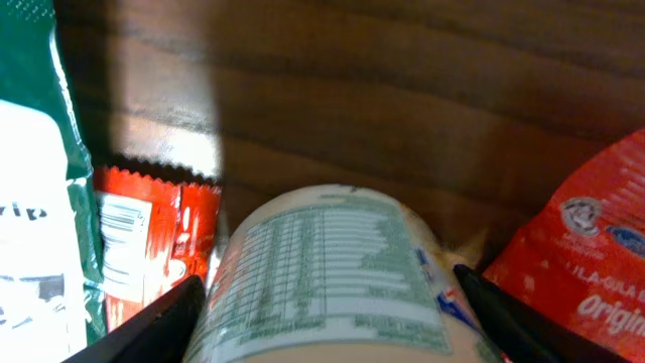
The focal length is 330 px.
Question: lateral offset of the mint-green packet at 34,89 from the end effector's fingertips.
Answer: 6.0cm to the left, more or less.

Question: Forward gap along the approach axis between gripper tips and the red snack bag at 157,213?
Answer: Around 0.8cm forward.

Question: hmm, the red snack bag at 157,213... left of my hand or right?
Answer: Looks like left.

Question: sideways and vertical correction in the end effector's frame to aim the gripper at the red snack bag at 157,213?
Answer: It's 4.6cm to the left and 2.4cm up.

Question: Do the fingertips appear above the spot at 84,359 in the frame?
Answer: Yes.

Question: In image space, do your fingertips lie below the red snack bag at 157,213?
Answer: Yes.

